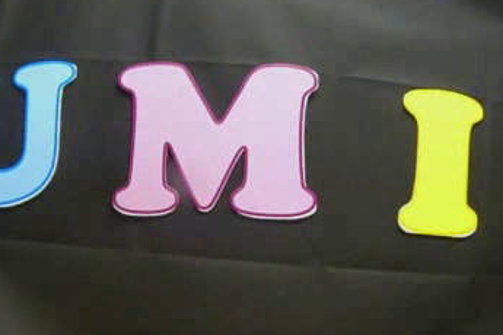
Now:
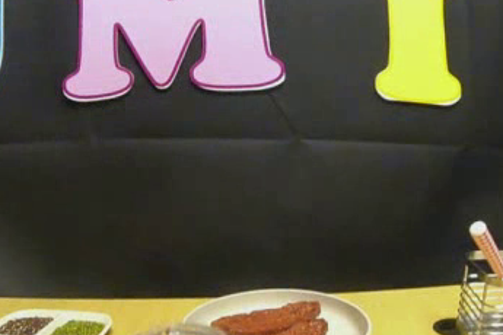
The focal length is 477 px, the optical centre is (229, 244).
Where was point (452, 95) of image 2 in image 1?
[468, 227]
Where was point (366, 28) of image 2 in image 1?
[395, 161]
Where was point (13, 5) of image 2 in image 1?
[70, 108]
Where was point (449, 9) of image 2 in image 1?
[475, 139]
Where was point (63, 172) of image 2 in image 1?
[107, 277]
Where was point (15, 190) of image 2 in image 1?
[61, 286]
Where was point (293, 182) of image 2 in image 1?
[315, 304]
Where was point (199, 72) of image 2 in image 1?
[238, 198]
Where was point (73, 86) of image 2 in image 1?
[123, 200]
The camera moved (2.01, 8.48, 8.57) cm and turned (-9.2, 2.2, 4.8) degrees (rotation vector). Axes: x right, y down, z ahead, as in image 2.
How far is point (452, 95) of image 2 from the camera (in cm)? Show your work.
Same point in image 1: (468, 227)
Lens distortion: too large to triangulate
Estimated depth: about 68.8 cm
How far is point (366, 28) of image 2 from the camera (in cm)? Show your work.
Same point in image 1: (395, 161)
Lens distortion: too large to triangulate
Estimated depth: about 66.4 cm
